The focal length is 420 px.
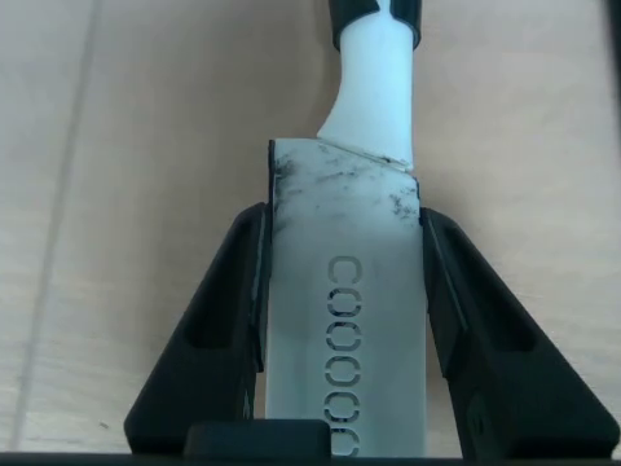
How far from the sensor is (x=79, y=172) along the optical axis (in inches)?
6.32

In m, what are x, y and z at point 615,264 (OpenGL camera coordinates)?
(0.115, -0.012, -0.158)

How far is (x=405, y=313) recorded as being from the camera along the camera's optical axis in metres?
0.114

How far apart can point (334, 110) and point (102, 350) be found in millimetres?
111

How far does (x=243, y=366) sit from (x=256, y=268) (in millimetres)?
28

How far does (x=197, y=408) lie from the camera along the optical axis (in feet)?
0.231

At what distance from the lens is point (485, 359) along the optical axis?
7.9 centimetres

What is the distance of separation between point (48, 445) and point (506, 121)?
0.666 ft

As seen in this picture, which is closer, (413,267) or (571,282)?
(413,267)

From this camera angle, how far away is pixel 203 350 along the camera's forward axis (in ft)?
0.266

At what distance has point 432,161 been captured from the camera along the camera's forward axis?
0.544 ft

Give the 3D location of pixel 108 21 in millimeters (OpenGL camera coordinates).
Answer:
(-86, 90, -179)

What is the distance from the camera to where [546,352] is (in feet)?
0.259

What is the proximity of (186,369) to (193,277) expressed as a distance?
77 mm

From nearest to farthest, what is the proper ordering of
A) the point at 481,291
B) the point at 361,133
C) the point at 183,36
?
the point at 481,291, the point at 361,133, the point at 183,36

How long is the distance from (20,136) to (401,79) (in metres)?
0.145

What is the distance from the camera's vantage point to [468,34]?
0.182 m

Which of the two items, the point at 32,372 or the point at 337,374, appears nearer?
the point at 337,374

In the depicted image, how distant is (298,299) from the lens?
0.370 ft

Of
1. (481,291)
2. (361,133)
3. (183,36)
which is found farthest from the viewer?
(183,36)

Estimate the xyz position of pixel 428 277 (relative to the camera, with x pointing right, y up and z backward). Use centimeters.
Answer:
(3.2, -1.2, -11.5)

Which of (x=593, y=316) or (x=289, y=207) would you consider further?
(x=593, y=316)

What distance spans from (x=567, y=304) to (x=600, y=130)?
0.076 meters
